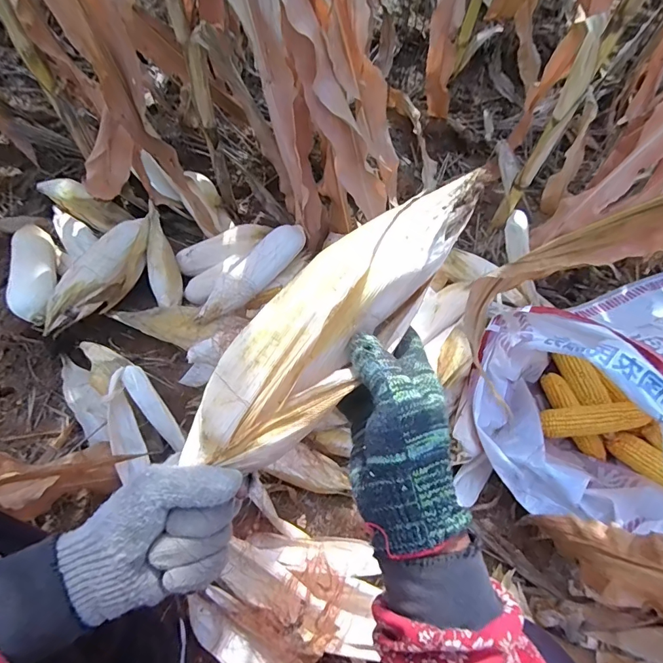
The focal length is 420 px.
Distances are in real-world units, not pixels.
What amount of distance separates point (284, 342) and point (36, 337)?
0.748 meters

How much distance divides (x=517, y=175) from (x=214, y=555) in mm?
844

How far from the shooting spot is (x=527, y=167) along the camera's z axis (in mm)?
801

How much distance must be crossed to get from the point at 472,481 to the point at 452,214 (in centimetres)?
61.0

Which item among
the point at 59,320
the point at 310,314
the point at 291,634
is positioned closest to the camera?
the point at 310,314

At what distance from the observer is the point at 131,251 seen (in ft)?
2.774

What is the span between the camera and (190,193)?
2.858 feet

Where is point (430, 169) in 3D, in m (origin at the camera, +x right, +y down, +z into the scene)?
(0.261, -0.431, 1.121)

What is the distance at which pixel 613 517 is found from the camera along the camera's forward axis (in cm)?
61.7

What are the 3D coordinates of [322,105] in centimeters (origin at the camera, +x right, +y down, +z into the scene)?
(-1.3, -31.7, 59.1)

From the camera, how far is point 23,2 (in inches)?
25.28

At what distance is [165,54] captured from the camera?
0.828 m

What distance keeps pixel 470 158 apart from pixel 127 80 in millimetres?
891

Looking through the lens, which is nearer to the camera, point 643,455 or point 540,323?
point 540,323

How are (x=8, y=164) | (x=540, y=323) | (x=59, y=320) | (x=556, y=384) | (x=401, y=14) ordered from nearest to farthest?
(x=540, y=323)
(x=59, y=320)
(x=556, y=384)
(x=8, y=164)
(x=401, y=14)

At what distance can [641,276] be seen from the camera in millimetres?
1003

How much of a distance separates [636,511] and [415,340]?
547mm

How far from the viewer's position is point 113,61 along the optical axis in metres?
0.648

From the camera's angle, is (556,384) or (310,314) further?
(556,384)

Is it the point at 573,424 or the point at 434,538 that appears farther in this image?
the point at 573,424

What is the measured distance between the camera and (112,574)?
0.889 ft

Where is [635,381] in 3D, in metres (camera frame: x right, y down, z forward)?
(0.404, 0.066, 0.563)

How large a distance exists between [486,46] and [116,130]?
112.2 cm
